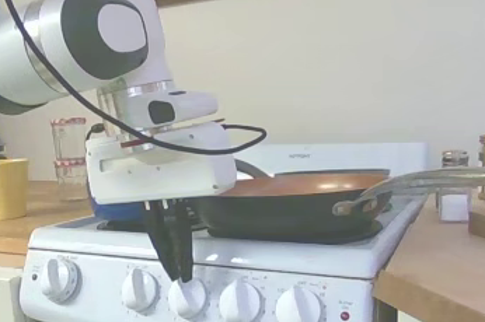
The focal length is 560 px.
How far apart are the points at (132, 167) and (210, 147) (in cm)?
11.4
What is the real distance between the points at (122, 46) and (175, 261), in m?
0.248
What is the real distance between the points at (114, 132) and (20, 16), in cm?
14.8
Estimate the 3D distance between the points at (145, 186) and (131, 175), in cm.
2.3
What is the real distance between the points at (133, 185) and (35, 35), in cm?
20.4
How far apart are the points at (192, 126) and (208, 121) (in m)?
0.028
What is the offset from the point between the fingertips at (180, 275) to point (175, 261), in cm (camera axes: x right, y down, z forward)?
-0.4, -1.9, -1.7
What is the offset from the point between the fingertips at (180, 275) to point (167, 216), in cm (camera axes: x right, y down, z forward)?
-1.3, -7.0, -2.7
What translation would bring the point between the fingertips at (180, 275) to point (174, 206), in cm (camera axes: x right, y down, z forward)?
-0.5, -8.1, -3.6
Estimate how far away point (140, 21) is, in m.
0.540
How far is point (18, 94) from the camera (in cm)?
53.4
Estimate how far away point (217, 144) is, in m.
0.561
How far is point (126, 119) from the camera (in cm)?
57.8
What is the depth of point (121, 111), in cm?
57.8
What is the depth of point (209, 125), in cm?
56.6
